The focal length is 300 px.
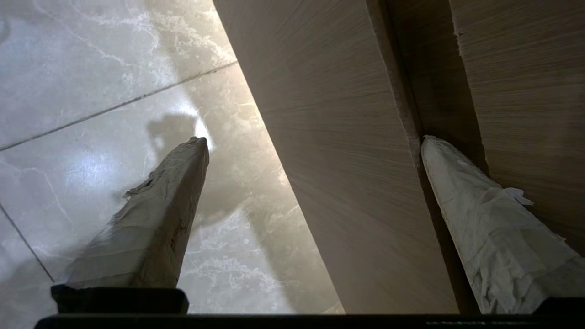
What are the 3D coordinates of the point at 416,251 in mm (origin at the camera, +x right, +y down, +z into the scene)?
(62, 44, 149)

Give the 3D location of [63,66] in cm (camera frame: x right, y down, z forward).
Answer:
(-35.5, -15.2, 45.3)

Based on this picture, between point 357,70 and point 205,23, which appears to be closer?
point 357,70

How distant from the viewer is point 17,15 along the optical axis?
0.429m

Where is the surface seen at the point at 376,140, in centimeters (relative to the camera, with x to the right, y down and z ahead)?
(3.9, -1.1, 14.0)

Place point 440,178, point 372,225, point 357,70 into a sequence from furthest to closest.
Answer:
point 372,225 > point 357,70 > point 440,178

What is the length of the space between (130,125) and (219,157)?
0.154 metres

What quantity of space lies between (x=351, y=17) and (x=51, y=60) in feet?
1.707

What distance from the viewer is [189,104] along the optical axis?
20.23 inches

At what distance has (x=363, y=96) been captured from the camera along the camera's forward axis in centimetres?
13.4

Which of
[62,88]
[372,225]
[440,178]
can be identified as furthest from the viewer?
[62,88]

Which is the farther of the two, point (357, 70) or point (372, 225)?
point (372, 225)

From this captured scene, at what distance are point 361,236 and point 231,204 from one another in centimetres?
38.8

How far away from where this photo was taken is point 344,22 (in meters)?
0.124

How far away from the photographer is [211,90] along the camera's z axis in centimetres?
52.1

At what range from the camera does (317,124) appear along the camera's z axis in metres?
0.195

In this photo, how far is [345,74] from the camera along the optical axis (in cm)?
14.0

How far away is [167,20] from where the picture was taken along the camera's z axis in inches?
19.14

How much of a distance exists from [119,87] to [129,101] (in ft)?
0.083

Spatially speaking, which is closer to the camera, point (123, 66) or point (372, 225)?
point (372, 225)

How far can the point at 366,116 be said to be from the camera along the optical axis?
0.138 m

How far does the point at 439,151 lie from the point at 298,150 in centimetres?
15.8

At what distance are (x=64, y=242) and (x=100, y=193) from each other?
0.326ft
